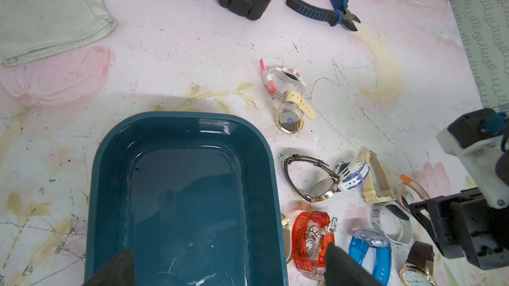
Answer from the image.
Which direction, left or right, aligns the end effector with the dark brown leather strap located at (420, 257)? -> right
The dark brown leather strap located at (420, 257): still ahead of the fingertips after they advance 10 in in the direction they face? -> nope
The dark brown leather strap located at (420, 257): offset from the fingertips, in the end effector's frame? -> 10.9 in to the right; 7.0 in down; 5.1 in forward
